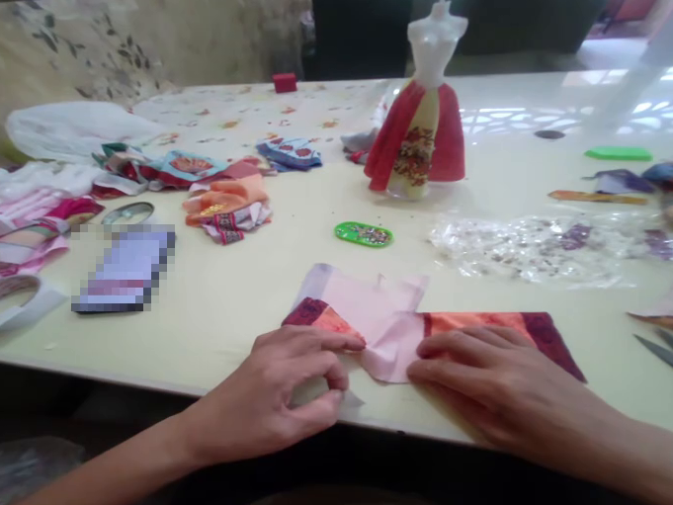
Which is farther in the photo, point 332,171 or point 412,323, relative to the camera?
point 332,171

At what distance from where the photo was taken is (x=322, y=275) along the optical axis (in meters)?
0.353

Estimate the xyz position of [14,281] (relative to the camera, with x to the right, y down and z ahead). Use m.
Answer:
(-0.394, 0.048, 0.352)

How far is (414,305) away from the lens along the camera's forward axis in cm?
31.0

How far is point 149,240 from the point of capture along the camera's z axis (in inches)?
16.41

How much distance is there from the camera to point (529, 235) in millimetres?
394

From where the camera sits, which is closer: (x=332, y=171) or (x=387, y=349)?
(x=387, y=349)

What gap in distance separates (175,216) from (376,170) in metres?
0.310

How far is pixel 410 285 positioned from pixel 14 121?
0.854m

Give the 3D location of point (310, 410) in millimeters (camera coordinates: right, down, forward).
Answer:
(-17, 136, 185)

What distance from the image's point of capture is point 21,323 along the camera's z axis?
0.309 metres

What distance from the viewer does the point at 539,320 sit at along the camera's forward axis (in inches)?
11.28

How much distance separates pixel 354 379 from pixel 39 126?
87.5 cm

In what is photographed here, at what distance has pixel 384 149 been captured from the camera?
42.4 cm

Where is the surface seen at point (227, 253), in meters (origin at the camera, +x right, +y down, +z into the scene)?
(-0.144, 0.004, 0.399)

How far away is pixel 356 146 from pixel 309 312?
444mm

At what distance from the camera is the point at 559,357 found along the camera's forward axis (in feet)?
0.857

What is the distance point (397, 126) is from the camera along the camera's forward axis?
0.402 meters

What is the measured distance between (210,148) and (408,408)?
729 millimetres

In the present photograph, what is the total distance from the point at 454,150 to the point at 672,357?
0.371m
